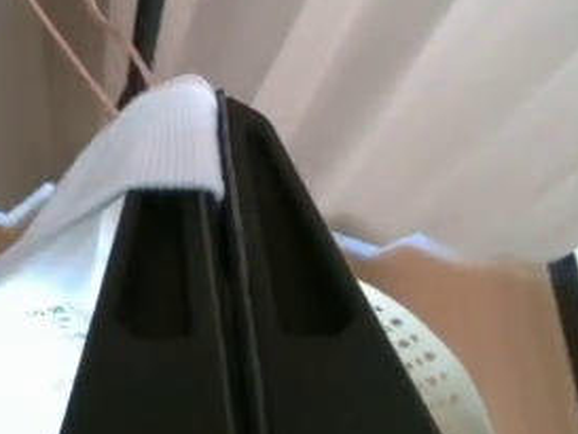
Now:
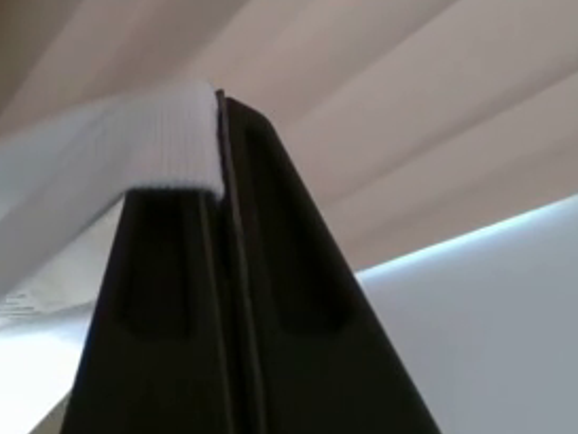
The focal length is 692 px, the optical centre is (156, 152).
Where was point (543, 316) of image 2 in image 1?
out of view
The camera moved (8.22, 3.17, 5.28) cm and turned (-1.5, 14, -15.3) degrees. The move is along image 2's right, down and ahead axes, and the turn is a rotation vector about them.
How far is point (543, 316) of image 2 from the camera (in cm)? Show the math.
In image 1: out of view, so can't triangulate
Depth ≈ 102.1 cm
